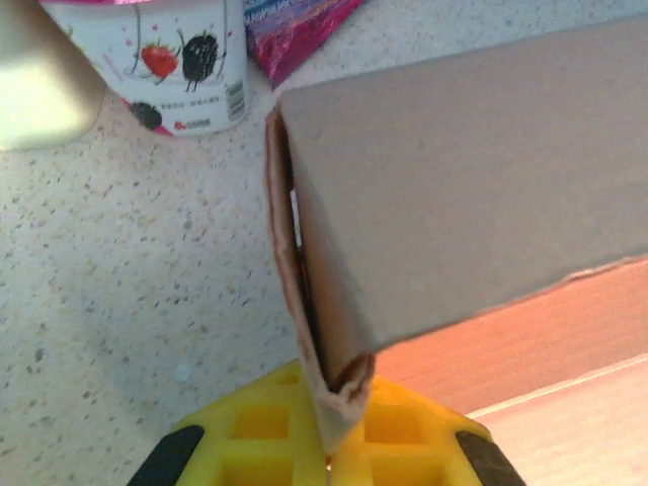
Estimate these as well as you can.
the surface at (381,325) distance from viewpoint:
1.8 inches
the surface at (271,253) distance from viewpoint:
7.6 inches
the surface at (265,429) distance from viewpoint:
2.8 inches
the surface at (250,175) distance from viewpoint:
8.4 inches
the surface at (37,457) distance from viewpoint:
6.1 inches
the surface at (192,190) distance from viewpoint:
8.2 inches
